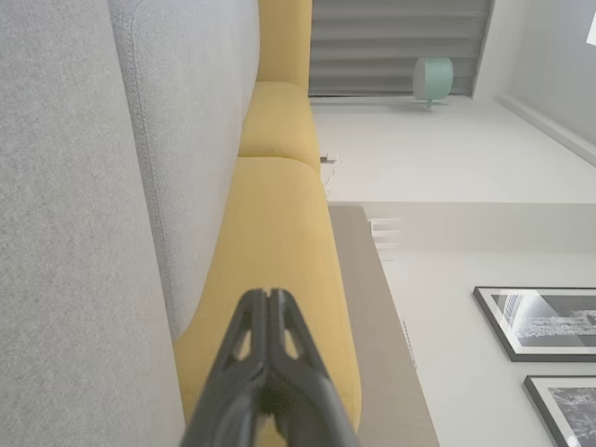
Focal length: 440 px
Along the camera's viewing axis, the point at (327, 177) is 2.3 metres out.
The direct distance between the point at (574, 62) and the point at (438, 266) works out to 1.9 metres.
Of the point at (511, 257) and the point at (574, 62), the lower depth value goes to the point at (511, 257).
